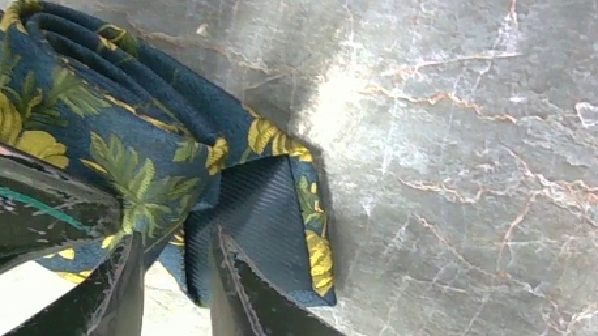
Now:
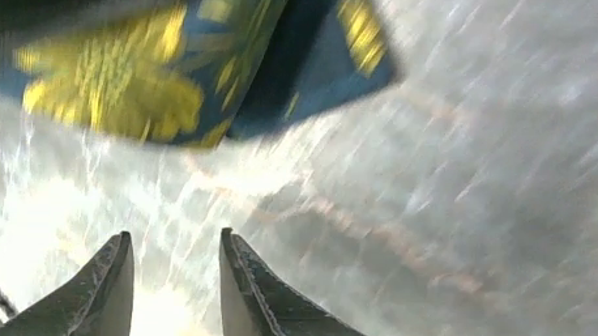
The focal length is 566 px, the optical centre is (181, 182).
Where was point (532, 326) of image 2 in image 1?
out of view
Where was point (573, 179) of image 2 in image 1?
[379, 267]
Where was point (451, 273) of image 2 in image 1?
out of view
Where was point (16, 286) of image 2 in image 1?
out of view
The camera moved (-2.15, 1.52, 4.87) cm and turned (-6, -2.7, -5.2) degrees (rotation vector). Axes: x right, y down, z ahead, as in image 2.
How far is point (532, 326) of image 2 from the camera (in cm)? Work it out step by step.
Same point in image 1: out of view, so can't triangulate
Depth ≈ 13.9 cm
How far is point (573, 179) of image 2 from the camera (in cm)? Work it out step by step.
Same point in image 1: (379, 267)
Lens distortion: small
With the camera's turn undone = (379, 267) rotated by (6, 2.7, 5.2) degrees = (401, 227)
Shift in x = 401 - 573 = -172 px
Pixels from centre = 401 - 181 = 220 px
Depth = (focal length * move right - pixels from centre * move ahead) / shift = (566 * (-2.15) - 220 * 4.87) / (-172) = (-1216.9 - 1071.4) / (-172) = -2288.3 / (-172) = 13.3 cm
